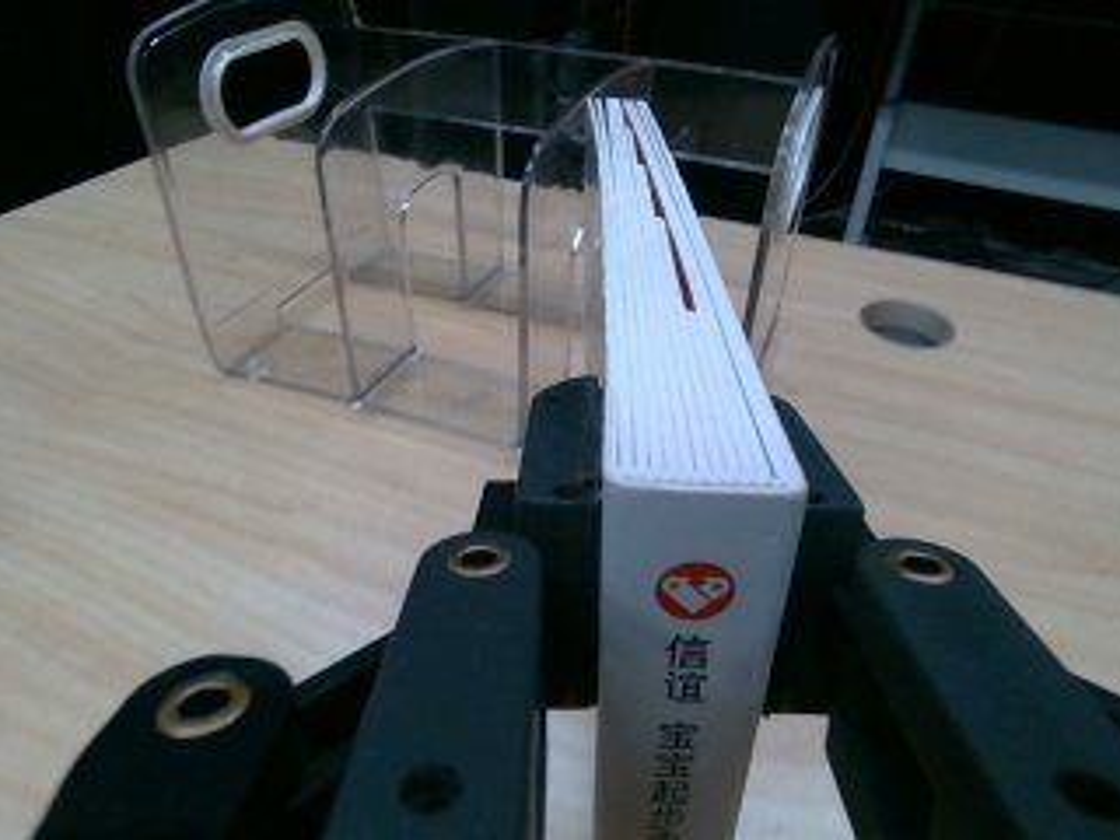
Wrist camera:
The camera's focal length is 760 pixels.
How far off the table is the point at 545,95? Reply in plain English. Its height is 10.4 centimetres.
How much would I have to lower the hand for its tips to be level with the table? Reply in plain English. I'd estimate 13.6 centimetres.
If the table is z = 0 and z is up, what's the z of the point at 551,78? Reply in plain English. Its height is 11.3 centimetres.
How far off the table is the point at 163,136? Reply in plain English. Its height is 11.0 centimetres.
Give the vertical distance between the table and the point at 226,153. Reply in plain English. Its height is 9.3 centimetres.
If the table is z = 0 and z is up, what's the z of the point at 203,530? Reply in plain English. Its height is 0.0 centimetres.
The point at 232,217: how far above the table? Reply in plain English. It's 6.7 centimetres up.
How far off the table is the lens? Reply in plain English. The camera is at 21.1 centimetres.
